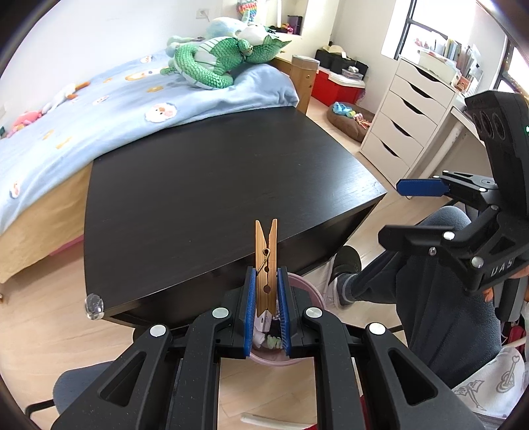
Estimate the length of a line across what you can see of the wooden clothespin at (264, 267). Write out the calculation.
Physical span: about 1.2 cm
Opposite edges: (255, 267), (276, 267)
Span in the image = 276 - 255 = 21 px
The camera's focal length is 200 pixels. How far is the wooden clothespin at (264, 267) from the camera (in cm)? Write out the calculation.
Depth = focal length * physical span / span in the image = 200 * 1.2 / 21 = 11.4 cm
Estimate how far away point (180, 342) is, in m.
0.07
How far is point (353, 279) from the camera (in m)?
0.49
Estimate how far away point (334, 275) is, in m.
0.62
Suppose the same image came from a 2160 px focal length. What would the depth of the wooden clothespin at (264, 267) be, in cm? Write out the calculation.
Depth = focal length * physical span / span in the image = 2160 * 1.2 / 21 = 123.4 cm
